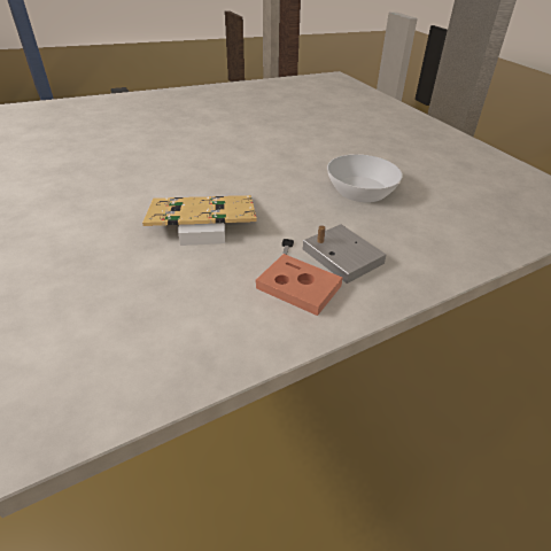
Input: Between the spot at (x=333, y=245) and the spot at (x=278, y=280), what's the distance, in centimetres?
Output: 11.4
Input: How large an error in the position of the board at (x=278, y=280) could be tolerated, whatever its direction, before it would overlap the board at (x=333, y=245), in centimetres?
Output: 1.0
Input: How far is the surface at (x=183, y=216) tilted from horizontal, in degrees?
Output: 11
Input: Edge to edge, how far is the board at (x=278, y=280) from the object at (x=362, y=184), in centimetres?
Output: 21.4
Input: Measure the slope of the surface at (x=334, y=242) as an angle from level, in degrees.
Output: 0
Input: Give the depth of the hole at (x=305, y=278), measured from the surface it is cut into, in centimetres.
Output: 1.3
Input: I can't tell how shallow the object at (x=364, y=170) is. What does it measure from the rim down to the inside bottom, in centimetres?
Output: 3.9
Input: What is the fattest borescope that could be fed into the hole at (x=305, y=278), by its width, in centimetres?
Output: 2.5
